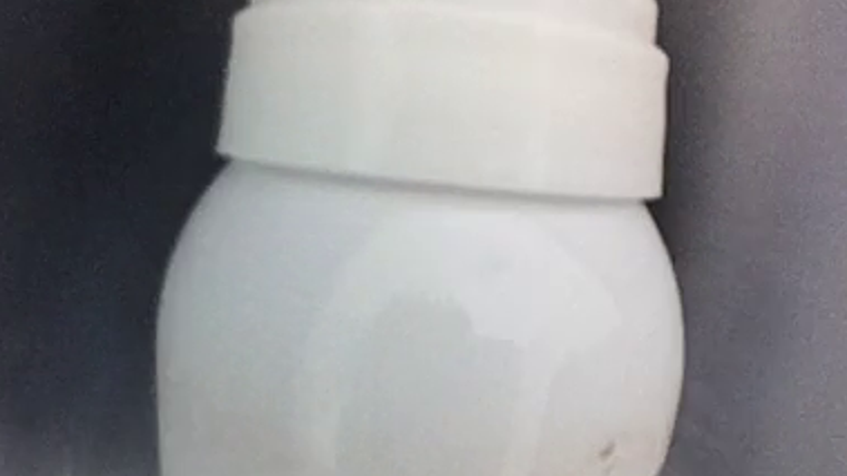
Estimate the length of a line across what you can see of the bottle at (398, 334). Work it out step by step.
Real size ≈ 4.4 cm
Edges: (159, 334), (680, 334)
Apparent size = 680 - 159 = 521 px
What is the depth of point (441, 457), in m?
0.054
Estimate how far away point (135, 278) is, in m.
0.101
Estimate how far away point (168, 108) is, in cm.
9.6
